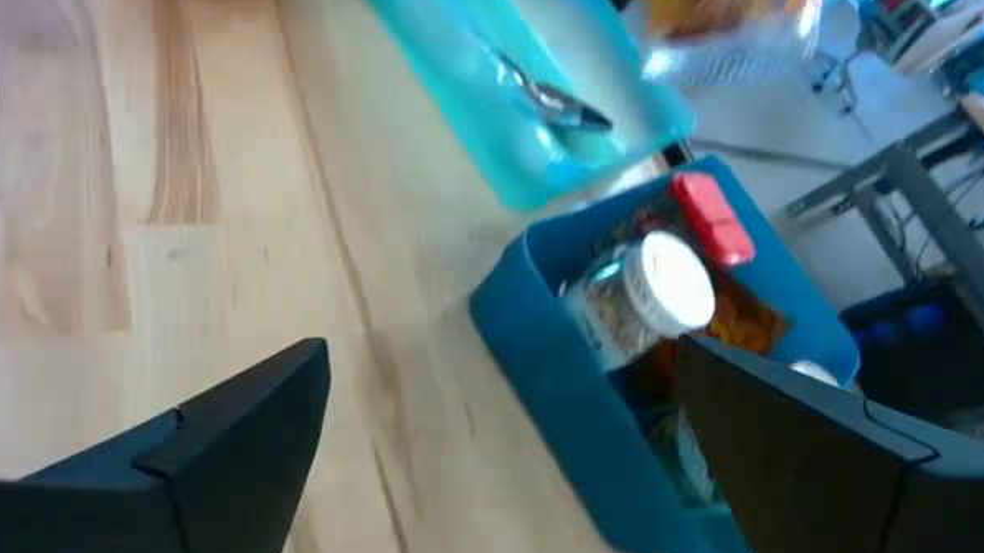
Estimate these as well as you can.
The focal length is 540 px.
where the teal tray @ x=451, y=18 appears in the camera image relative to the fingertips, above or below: above
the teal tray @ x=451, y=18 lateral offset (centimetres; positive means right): -2.1
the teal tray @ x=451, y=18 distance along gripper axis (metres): 0.288
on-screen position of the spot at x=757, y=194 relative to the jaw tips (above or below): above
